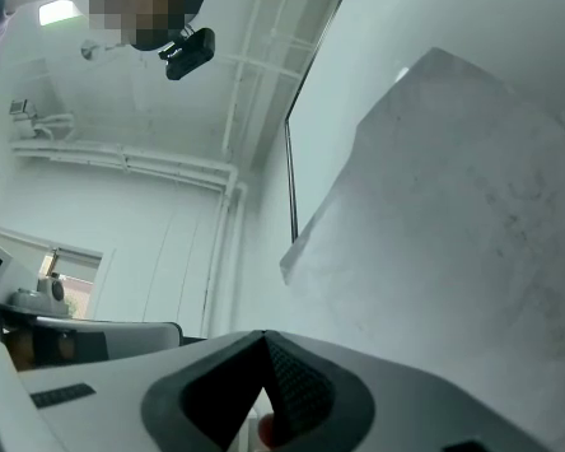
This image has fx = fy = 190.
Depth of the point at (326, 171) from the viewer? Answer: 241 mm, roughly.
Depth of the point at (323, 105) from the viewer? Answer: 281 mm, roughly.
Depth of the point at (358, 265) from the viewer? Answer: 141 mm, roughly.
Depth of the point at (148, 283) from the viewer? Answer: 1474 mm, roughly.
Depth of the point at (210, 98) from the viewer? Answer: 1955 mm, roughly.
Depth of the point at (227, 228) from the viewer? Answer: 2047 mm, roughly.
